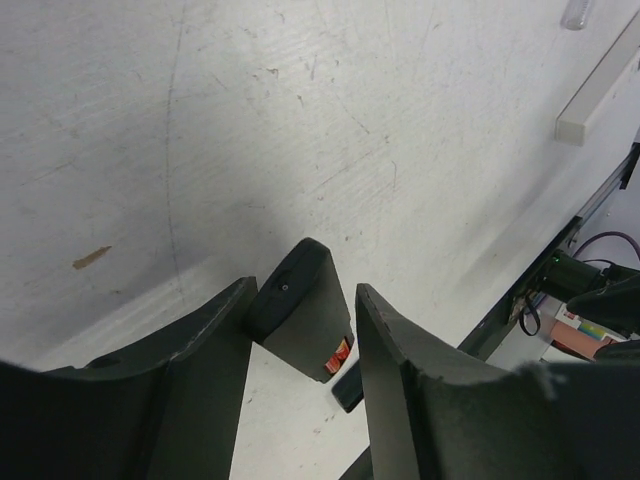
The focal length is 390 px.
- Euclidean the red battery seen at (x=338, y=357)–the spot at (x=53, y=365) (cm): 13
- the remote seen at (x=300, y=315) camera range (cm): 14
- farther from camera (the spot at (x=455, y=224) vs the white strip seen at (x=598, y=88)): white strip seen at (x=598, y=88)
- the spot at (x=367, y=202) depth (cm): 22
- deeper of the spot at (x=587, y=106) and the red battery seen at (x=338, y=357): spot at (x=587, y=106)
